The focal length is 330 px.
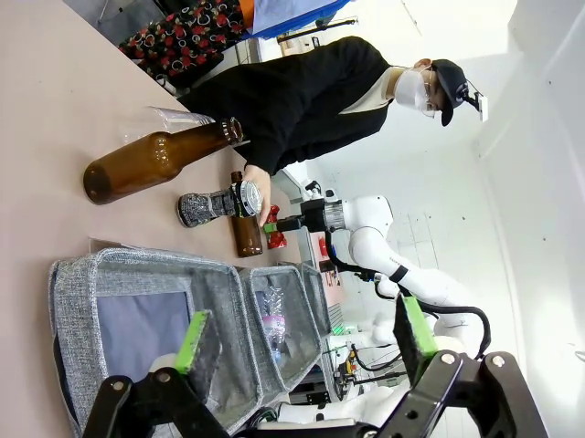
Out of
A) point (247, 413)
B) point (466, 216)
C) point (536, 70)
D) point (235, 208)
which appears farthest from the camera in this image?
point (466, 216)

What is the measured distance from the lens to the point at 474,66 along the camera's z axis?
6.812 feet

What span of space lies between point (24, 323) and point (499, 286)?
3916 millimetres

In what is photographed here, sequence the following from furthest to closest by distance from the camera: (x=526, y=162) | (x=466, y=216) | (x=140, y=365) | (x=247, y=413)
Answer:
(x=466, y=216) > (x=526, y=162) > (x=247, y=413) > (x=140, y=365)

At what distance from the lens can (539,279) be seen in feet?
8.045

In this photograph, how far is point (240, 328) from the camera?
0.475 m

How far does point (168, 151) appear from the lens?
1.007 feet

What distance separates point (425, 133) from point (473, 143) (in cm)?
79.2

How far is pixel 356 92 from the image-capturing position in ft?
2.775

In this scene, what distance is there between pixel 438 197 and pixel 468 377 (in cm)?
382.4

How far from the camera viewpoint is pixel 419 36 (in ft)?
6.391

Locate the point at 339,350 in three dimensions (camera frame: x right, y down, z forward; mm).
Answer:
(303, 830, 2045)

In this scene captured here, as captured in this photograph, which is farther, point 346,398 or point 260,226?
point 346,398

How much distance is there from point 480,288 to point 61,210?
3806mm

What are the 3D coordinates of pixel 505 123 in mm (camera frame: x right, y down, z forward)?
(1959, -930, 2531)

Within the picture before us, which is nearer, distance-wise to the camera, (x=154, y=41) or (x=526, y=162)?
(x=154, y=41)

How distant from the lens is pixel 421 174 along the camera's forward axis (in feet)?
11.933

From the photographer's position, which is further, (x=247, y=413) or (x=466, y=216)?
(x=466, y=216)

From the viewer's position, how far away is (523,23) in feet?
5.314

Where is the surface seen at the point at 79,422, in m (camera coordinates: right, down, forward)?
(-0.187, 0.173, 0.208)

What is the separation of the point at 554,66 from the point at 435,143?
6.043ft

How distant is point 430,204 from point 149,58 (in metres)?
3.253

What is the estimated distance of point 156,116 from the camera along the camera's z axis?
50.4 centimetres
